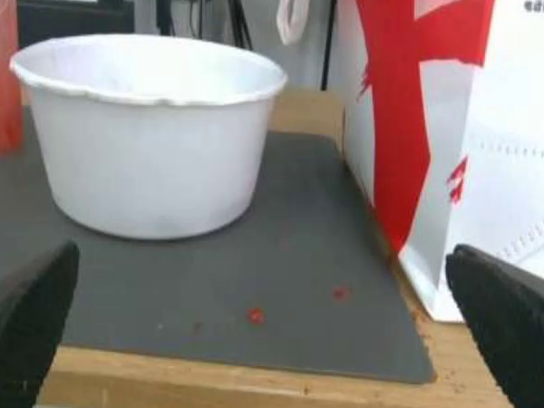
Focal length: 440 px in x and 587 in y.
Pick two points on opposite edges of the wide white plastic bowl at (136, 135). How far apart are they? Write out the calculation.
Actual size ≈ 18.2 cm
Edge pixels: (35, 125), (262, 148)
Size in the image = sqrt((262 - 35)^2 + (148 - 125)^2) = 228 px
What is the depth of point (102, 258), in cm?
33.2
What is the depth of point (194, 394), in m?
0.247
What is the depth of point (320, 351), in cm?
27.0
